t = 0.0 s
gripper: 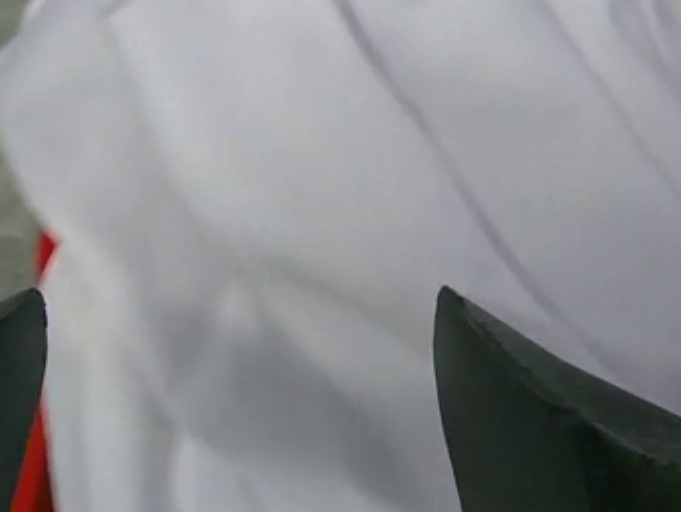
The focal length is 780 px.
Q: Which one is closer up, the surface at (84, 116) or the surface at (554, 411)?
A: Of the surface at (84, 116) and the surface at (554, 411), the shallower in depth is the surface at (554, 411).
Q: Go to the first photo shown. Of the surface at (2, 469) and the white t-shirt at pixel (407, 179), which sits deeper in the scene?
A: Out of the surface at (2, 469) and the white t-shirt at pixel (407, 179), the one further from the camera is the white t-shirt at pixel (407, 179).
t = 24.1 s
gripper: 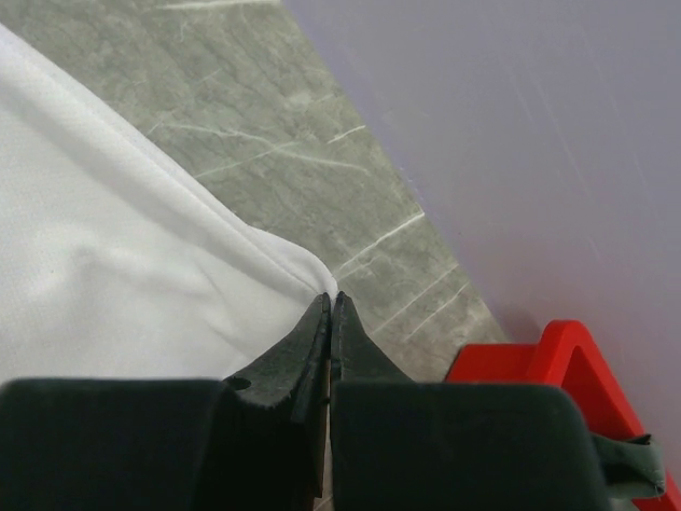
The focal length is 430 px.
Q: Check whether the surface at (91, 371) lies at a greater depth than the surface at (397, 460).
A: Yes
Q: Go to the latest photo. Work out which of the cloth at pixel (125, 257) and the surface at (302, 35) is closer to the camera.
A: Of the cloth at pixel (125, 257) and the surface at (302, 35), the shallower in depth is the cloth at pixel (125, 257).
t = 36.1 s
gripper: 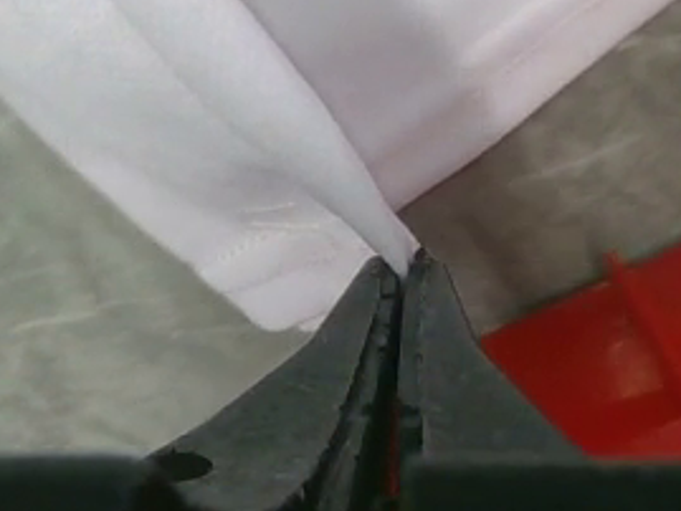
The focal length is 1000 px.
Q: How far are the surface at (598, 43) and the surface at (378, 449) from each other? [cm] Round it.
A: Straight-line distance, the surface at (598, 43) to the surface at (378, 449): 13cm.
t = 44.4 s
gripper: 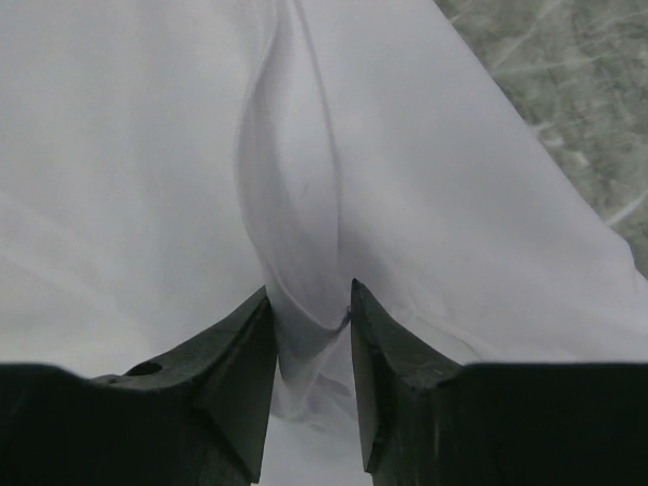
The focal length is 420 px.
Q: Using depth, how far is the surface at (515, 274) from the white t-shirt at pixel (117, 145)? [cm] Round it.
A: The distance from the surface at (515, 274) to the white t-shirt at pixel (117, 145) is 16cm.
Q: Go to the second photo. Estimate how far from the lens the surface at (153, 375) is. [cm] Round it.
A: The surface at (153, 375) sits 17cm from the camera.
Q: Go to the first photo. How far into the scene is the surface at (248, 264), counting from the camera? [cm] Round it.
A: The surface at (248, 264) has a depth from the camera of 17cm.
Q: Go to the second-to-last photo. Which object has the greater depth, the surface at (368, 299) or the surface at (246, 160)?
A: For the surface at (368, 299) versus the surface at (246, 160), the deeper object is the surface at (246, 160).
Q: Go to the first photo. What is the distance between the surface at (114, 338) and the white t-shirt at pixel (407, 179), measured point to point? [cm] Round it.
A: The straight-line distance between the surface at (114, 338) and the white t-shirt at pixel (407, 179) is 8cm.
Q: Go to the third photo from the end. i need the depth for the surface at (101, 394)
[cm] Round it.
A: The image puts the surface at (101, 394) at a depth of 3cm.
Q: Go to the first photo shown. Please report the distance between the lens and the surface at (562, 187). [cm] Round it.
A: From the lens, the surface at (562, 187) is about 17cm away.
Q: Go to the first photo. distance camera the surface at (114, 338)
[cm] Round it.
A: From the lens, the surface at (114, 338) is about 19cm away.
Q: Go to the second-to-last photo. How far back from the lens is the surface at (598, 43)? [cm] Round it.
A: The surface at (598, 43) sits 19cm from the camera.
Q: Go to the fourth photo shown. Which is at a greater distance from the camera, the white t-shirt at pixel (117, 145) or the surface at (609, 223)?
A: Of the white t-shirt at pixel (117, 145) and the surface at (609, 223), the one sitting further away is the surface at (609, 223).
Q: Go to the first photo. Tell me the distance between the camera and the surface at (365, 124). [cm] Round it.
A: The surface at (365, 124) lies at roughly 17cm from the camera.
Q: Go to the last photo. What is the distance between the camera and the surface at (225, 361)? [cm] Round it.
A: In camera coordinates, the surface at (225, 361) has a depth of 8cm.
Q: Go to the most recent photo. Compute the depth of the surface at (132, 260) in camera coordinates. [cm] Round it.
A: The surface at (132, 260) appears at a camera distance of 15cm.
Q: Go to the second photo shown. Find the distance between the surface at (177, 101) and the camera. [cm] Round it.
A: The distance between the lens and the surface at (177, 101) is 19cm.
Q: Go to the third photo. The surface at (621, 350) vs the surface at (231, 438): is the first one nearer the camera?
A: No
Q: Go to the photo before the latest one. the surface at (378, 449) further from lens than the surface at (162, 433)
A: No
